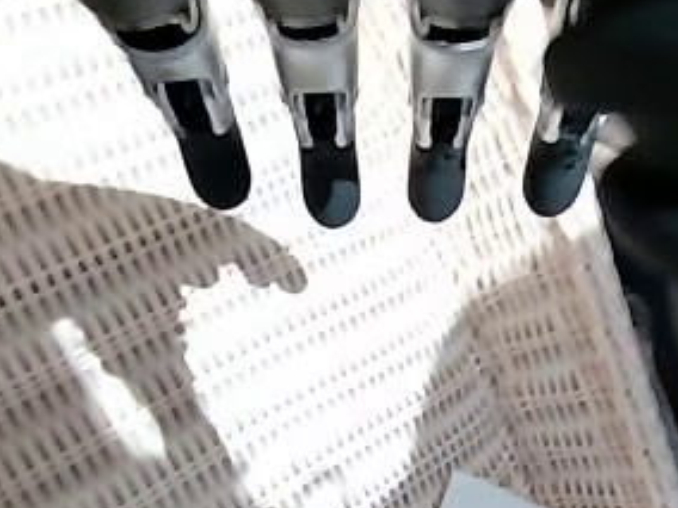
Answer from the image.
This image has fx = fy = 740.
farther item, the surface at (x=660, y=420) vs the surface at (x=122, y=368) ... The surface at (x=660, y=420)
the surface at (x=194, y=382)-the surface at (x=173, y=46) closer to camera ... The surface at (x=173, y=46)
distance between the surface at (x=254, y=449) and the surface at (x=227, y=413) ... 17 millimetres
the surface at (x=227, y=413) camera range ... 267 millimetres
camera range to the surface at (x=390, y=366) ... 307 millimetres
